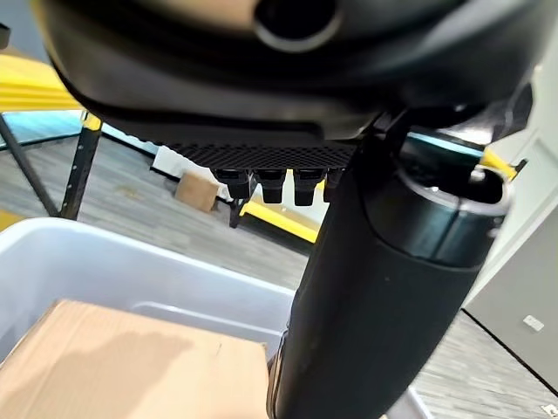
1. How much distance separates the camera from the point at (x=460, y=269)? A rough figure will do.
Looks like 7 cm.
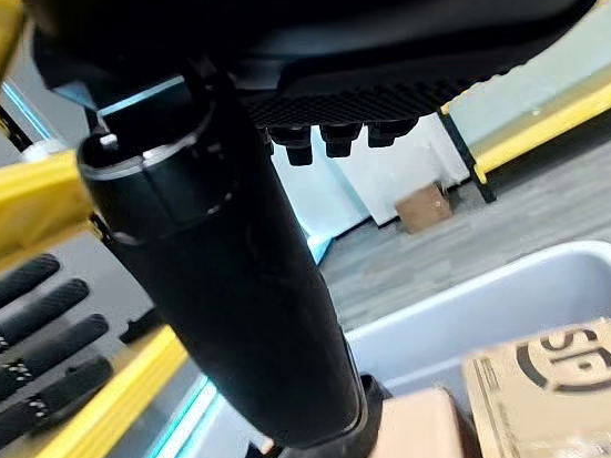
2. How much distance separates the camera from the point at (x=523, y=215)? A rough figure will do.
Looks like 131 cm.
